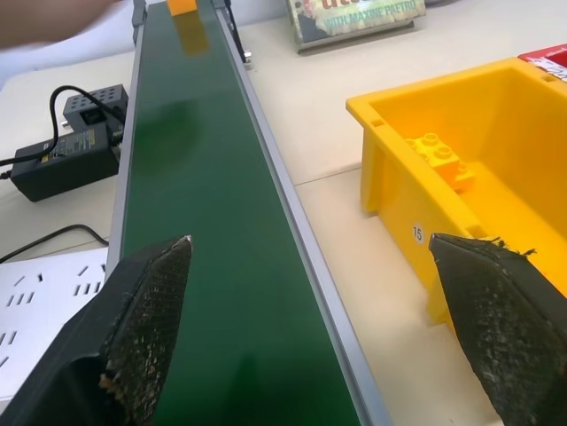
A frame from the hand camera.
How much distance lies between the spot at pixel (539, 327) and the spot at pixel (481, 280), point to point, in cm? Return JSON.

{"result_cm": 1.6}

How far away does the spot at pixel (481, 280) sit from the point where this was shot, in cm? Return JSON.

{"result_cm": 7.6}

What depth would a depth sensor at the camera report for the spot at pixel (418, 337), in cm? Return JSON.

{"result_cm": 18.5}

The spot at pixel (522, 328) and the spot at pixel (522, 100): which is further from the camera? Return JSON.

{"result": "spot at pixel (522, 100)"}

